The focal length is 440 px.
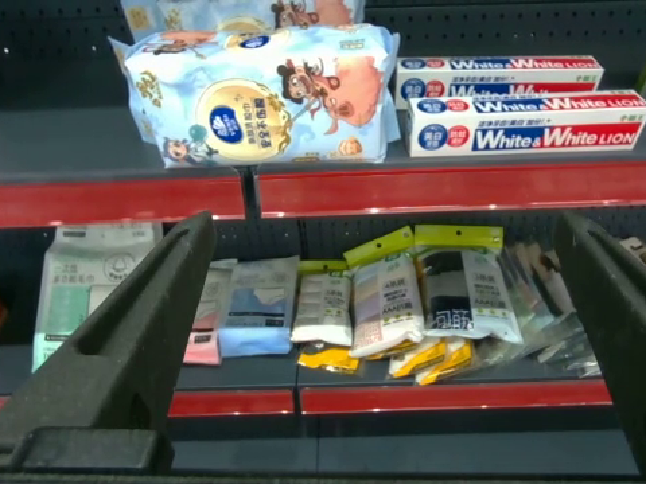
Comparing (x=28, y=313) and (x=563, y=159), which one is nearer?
(x=563, y=159)

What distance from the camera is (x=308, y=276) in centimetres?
83.3

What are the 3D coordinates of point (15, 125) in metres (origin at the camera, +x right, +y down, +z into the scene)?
(-0.344, -0.130, 0.511)

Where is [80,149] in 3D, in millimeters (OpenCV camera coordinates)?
(-248, -93, 462)

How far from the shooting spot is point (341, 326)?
737 millimetres

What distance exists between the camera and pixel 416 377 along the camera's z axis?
0.70 m

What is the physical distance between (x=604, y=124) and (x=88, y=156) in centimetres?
49.3

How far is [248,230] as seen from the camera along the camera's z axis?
0.84 metres

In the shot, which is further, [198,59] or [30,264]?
[30,264]

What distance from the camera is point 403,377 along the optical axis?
2.316 ft

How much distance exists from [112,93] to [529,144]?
486mm

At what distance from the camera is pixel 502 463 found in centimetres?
93.0

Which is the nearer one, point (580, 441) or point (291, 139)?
point (291, 139)

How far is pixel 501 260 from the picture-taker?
786mm

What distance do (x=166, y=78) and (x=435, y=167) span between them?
0.784 ft

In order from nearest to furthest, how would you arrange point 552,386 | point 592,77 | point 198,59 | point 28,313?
1. point 198,59
2. point 592,77
3. point 552,386
4. point 28,313

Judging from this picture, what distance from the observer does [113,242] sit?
0.79 metres

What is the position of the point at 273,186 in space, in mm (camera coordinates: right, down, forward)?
(-47, -51, 414)

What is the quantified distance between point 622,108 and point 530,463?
821 millimetres

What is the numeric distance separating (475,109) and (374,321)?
16.48 inches

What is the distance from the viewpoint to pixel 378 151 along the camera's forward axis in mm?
400

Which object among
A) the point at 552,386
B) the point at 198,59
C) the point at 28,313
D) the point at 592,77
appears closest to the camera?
the point at 198,59

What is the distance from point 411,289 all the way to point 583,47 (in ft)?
1.43
